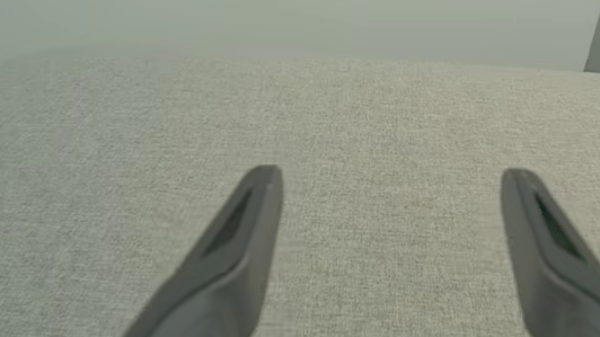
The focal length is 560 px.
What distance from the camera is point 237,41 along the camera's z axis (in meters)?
0.774

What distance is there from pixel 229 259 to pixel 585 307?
0.165 feet

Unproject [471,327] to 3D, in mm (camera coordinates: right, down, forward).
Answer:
(71, 66, 220)

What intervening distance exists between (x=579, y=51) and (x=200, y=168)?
60.9 cm

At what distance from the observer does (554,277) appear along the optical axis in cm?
7.3

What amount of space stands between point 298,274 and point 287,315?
0.022 meters

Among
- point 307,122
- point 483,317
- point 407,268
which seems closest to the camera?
point 483,317

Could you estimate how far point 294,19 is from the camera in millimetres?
746

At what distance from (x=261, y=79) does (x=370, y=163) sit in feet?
0.453

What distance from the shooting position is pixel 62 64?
0.459 m

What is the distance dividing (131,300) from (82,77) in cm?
24.3

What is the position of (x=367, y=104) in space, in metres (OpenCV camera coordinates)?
(0.047, -0.044, 0.375)

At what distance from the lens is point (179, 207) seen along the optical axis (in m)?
0.287

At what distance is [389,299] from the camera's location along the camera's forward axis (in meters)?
0.234

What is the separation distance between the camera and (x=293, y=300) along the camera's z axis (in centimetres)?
23.6

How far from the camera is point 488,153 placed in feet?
1.034

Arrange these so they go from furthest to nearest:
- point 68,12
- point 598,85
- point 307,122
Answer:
point 68,12 > point 598,85 > point 307,122

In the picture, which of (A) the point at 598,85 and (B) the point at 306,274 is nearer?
(B) the point at 306,274

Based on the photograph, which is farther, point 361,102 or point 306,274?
point 361,102

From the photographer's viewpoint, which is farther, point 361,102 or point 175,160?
point 361,102

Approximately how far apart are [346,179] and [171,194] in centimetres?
9.2

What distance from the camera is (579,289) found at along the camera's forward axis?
7.1cm

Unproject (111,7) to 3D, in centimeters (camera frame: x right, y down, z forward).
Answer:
(-25.4, -22.0, 77.5)
